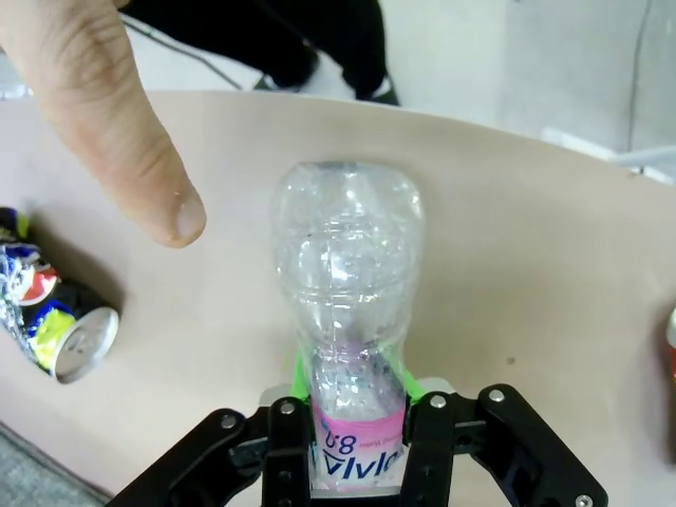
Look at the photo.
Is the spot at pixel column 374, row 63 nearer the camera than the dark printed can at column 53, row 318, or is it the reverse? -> the dark printed can at column 53, row 318
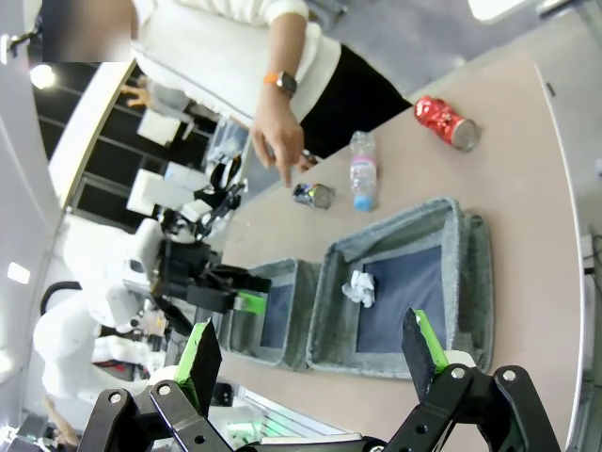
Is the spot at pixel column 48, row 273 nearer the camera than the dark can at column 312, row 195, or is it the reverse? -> the dark can at column 312, row 195
